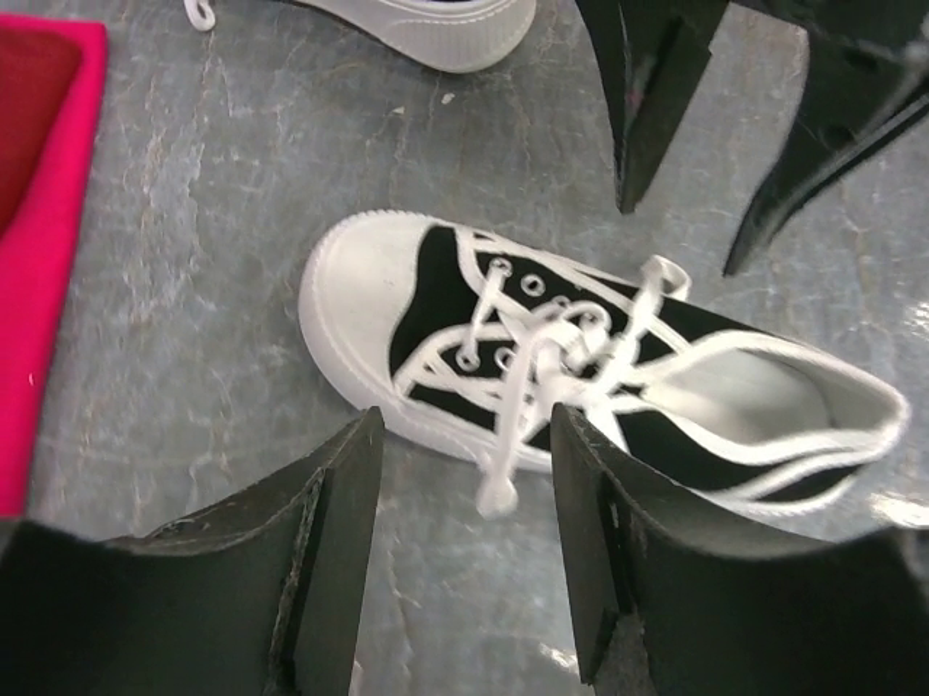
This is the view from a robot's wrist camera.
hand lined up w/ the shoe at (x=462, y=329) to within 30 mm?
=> No.
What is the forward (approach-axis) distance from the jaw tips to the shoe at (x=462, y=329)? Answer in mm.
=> 74
